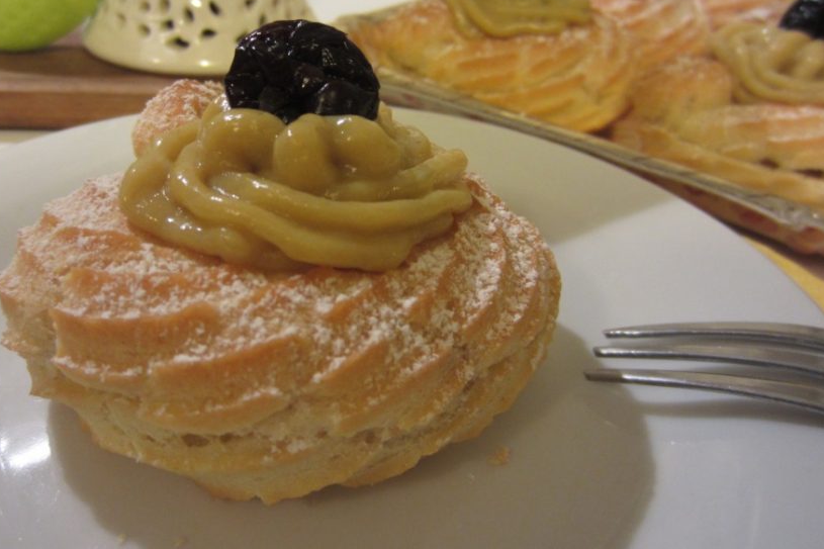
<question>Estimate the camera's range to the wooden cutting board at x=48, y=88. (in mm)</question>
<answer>about 288 mm</answer>
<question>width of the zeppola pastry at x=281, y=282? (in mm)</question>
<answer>about 86 mm</answer>
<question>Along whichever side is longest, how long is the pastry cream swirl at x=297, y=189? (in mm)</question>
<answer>about 53 mm</answer>
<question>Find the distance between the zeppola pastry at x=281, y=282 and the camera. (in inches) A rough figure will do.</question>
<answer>about 6 in</answer>
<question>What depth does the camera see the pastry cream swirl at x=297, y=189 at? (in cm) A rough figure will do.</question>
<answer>about 15 cm</answer>
